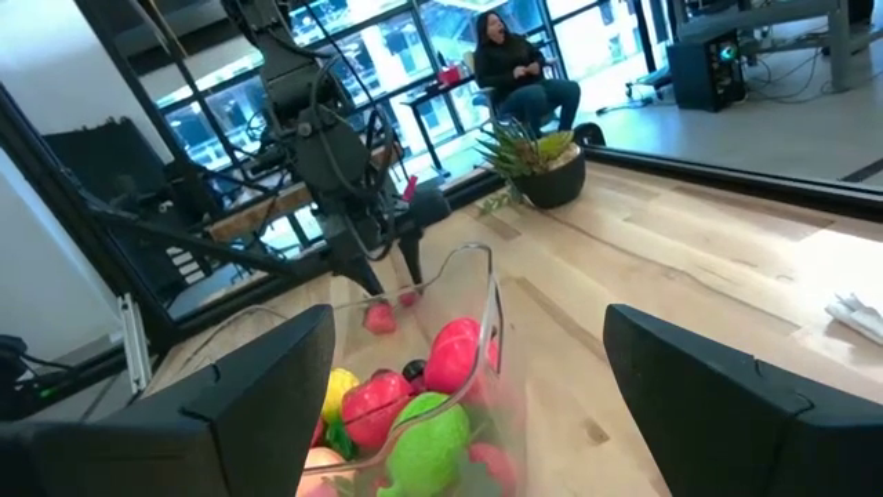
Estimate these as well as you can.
Moving straight along its axis, the tool tip reaches the level of the red apple at (375, 401) after 15.2 centimetres.
To aim the arm at the red apple at (375, 401), jog it 5.3 centimetres to the left and 14.8 centimetres down.
